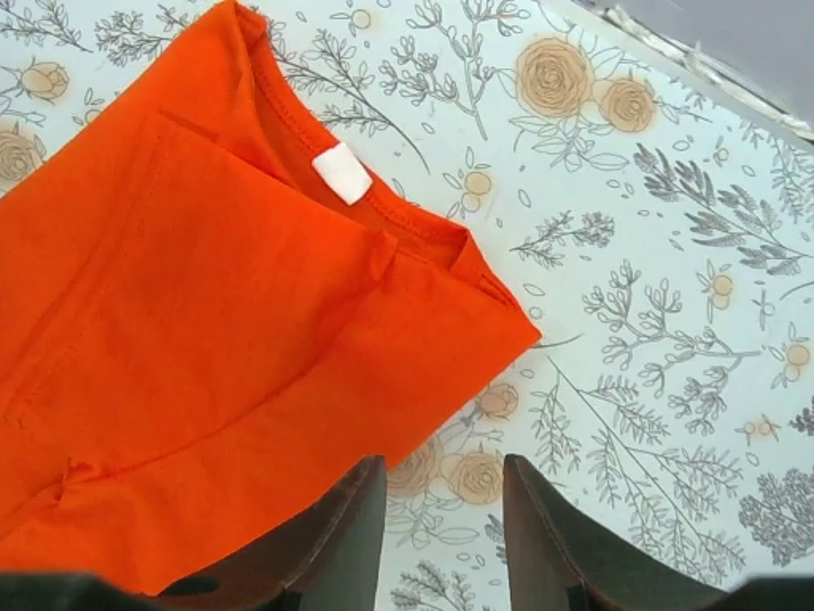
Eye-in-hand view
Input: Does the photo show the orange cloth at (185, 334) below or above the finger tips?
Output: In the photo, the orange cloth at (185, 334) is above the finger tips.
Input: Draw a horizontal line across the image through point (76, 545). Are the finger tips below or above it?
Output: The finger tips appear above point (76, 545) in the image.
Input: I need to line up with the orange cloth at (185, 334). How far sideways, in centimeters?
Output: 11.5cm to the left or so.
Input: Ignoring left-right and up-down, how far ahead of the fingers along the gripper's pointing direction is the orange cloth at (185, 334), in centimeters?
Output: 11.3cm more.
